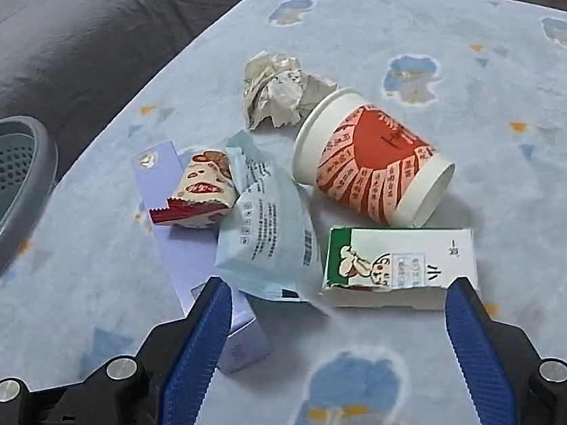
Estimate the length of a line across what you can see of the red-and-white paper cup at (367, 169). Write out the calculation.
True size ≈ 5.8 cm
Edges: (348, 206), (394, 118)
Apparent size = √((394 - 348)² + (206 - 118)²) = 99 px
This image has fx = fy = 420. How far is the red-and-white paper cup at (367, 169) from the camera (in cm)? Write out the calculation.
Depth = focal length · true size / apparent size = 420 · 5.8 / 99 = 24.6 cm
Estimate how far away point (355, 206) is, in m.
0.247
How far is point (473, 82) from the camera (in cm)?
36.9
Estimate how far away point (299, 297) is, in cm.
21.0
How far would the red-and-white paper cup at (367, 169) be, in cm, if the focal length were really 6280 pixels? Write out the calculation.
Depth = focal length · true size / apparent size = 6280 · 5.8 / 99 = 367.9 cm
